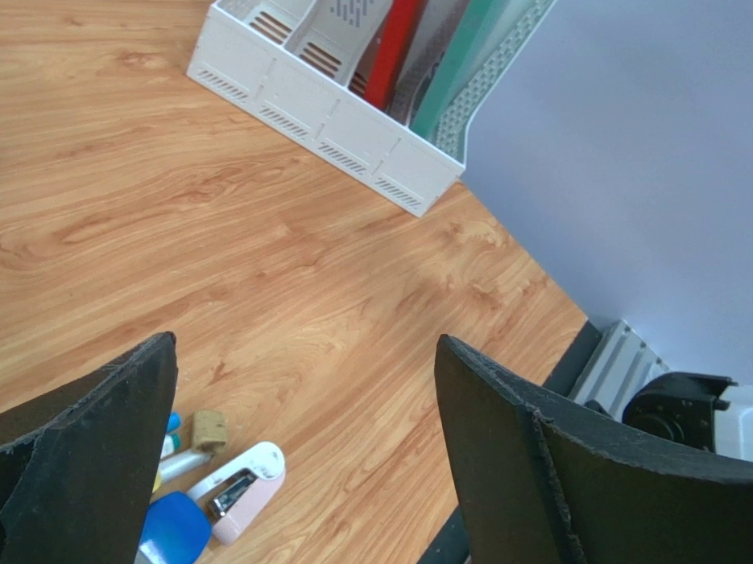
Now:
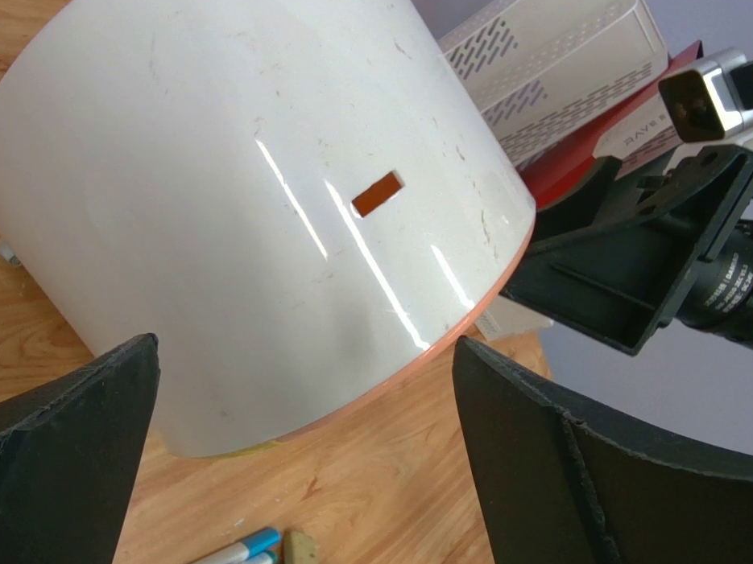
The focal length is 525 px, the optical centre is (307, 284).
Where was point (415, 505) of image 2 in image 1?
[364, 375]
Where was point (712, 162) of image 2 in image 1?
moved
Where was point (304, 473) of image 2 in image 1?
[205, 360]
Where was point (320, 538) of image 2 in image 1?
[242, 418]
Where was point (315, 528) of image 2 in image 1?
[232, 409]
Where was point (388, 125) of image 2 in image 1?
out of view
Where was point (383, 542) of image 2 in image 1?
[329, 414]
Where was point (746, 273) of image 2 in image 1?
out of view
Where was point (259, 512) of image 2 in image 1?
hidden
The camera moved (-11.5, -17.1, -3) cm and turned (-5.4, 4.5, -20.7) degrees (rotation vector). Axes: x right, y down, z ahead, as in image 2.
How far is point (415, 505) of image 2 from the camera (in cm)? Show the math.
In image 1: (364, 375)
Lens distortion: small
Corrected for the turn = (364, 375) rotated by (5.4, -4.5, 20.7) degrees = (296, 332)
Shift in y = 332 - 505 = -173 px
Pixels from centre = 332 - 284 = 48 px
Depth = (focal length * move down - pixels from centre * move ahead) / shift = (525 * (-17.1) - 48 * (-3)) / (-173) = (-8977.5 - (-144)) / (-173) = -8833.5 / (-173) = 51.1 cm
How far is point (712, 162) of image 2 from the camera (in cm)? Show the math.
In image 1: it moved, so can't triangulate
Depth: about 22.2 cm
